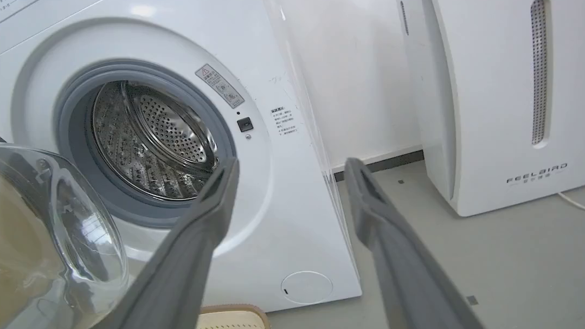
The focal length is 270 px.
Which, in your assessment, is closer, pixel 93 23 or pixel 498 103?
pixel 93 23

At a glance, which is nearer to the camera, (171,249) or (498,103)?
(171,249)

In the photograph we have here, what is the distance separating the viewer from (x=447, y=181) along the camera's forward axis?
709mm

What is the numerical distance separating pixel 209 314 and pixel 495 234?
683mm

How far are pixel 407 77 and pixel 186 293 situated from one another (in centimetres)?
92.7

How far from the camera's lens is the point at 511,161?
0.61 m

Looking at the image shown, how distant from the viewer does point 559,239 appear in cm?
58.0

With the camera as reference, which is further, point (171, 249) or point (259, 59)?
point (259, 59)

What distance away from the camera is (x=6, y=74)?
0.41m

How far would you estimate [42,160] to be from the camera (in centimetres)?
34.3

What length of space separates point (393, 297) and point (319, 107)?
0.86 metres

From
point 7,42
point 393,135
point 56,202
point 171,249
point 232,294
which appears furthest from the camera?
point 393,135

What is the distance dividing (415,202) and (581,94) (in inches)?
17.95

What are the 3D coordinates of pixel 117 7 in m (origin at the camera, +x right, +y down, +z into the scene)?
(-0.250, -0.224, 0.355)

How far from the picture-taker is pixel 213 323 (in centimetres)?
57.7

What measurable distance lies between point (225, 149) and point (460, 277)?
57.0cm

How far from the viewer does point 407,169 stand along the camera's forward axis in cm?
98.3

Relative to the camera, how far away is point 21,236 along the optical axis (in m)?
0.28

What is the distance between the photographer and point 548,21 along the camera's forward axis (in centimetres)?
46.0

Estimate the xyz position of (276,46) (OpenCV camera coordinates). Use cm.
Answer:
(-2.3, -16.6, 36.6)

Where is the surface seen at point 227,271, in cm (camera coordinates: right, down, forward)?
(-14.2, 23.4, 59.1)

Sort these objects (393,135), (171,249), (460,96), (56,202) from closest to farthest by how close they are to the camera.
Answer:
(171,249), (56,202), (460,96), (393,135)

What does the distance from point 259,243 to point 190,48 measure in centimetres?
38.1
